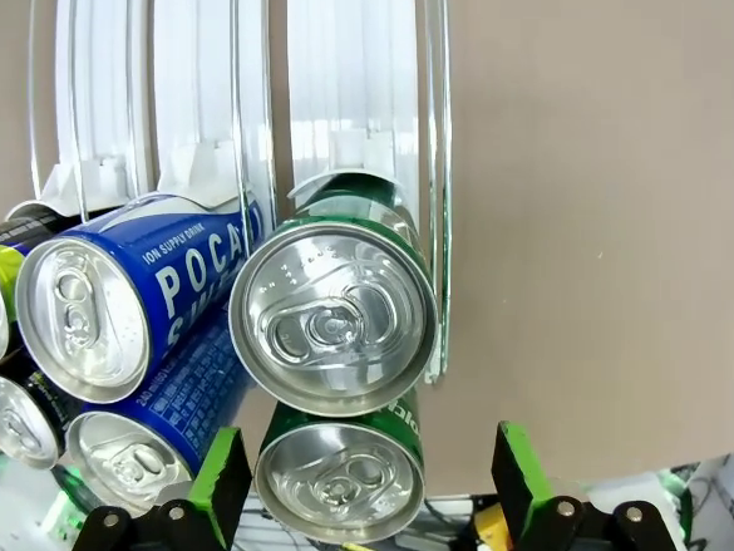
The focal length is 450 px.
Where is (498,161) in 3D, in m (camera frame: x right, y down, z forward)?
(0.069, -0.061, 0.231)

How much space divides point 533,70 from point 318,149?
0.121 m

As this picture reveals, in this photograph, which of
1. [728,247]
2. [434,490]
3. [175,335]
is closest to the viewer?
[175,335]

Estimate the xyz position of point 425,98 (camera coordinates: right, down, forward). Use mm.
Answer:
(29, -90, 221)

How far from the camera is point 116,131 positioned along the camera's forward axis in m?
0.225

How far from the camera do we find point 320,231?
0.106m

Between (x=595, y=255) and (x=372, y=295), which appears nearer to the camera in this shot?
(x=372, y=295)

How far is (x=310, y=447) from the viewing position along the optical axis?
0.123 m

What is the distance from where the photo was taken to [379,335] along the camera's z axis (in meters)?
0.110

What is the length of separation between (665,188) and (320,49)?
211 millimetres

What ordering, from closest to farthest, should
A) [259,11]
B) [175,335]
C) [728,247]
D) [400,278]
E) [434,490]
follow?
[400,278] < [175,335] < [259,11] < [728,247] < [434,490]

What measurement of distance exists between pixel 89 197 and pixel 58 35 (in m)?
0.111

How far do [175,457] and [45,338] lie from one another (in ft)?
0.180

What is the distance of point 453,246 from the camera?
9.70 inches

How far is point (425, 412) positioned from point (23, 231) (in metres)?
0.247

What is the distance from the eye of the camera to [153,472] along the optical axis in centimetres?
12.9

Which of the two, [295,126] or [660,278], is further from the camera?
[660,278]

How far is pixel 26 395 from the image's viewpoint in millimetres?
143

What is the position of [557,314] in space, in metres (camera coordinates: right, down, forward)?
(0.114, 0.023, 0.258)

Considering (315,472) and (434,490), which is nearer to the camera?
(315,472)

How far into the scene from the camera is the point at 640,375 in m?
0.271

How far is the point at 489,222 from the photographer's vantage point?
9.52 inches

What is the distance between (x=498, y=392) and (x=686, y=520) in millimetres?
457
